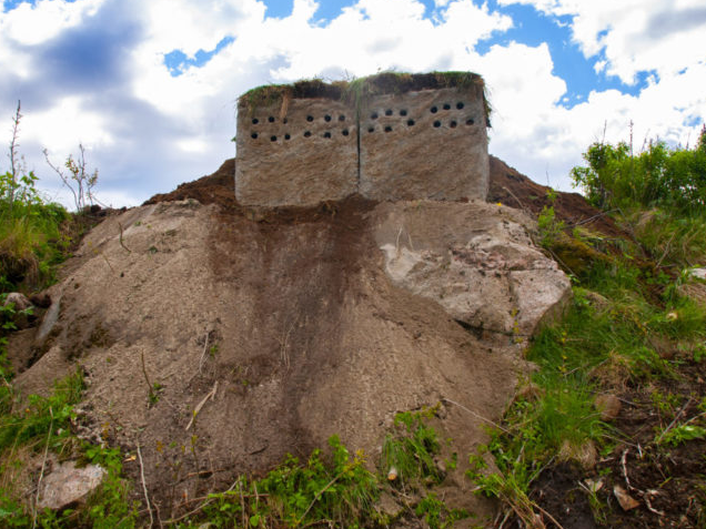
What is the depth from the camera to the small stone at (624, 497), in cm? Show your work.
Opposite edges: (613, 486), (636, 507)
Physical size across the view ~ 20.1 cm
Size in pixels = sqrt((636 - 613)**2 + (507 - 486)**2) = 31 px
Focal length ~ 490 px
Depth = focal length * physical size / size in pixels = 490 * 20.1 / 31 = 317.7 cm
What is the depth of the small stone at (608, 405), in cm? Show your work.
Opposite edges: (607, 393), (607, 421)
Physical size across the view ~ 22.4 cm
Size in pixels = 421 - 393 = 28 px
Depth = focal length * physical size / size in pixels = 490 * 22.4 / 28 = 392.0 cm
